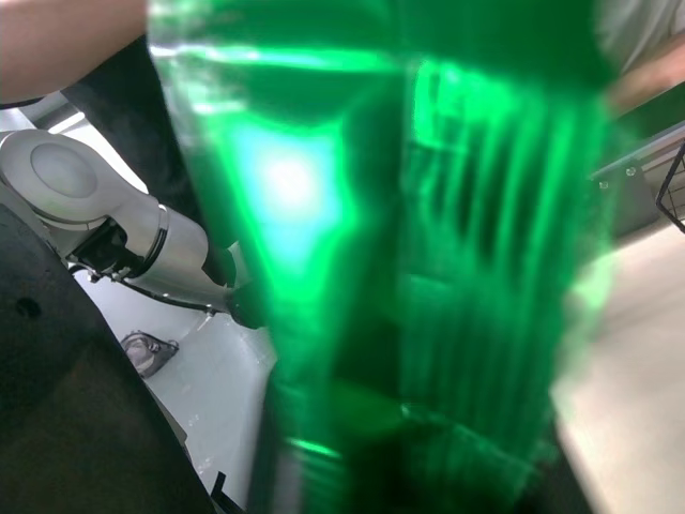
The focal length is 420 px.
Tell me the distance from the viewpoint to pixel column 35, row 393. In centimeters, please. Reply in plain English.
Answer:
The estimated depth of pixel column 35, row 393 from the camera is 18.0 cm.
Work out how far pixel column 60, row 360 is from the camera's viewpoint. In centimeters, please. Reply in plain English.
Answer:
The camera's distance to pixel column 60, row 360 comes out to 19.8 cm.
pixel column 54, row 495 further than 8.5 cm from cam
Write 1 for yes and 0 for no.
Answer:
1
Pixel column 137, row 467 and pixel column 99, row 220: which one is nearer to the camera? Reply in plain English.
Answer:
Of pixel column 137, row 467 and pixel column 99, row 220, the one in front from the camera's view is pixel column 137, row 467.
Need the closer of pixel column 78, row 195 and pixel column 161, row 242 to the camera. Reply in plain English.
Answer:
Between pixel column 78, row 195 and pixel column 161, row 242, the one that comes first in depth is pixel column 78, row 195.
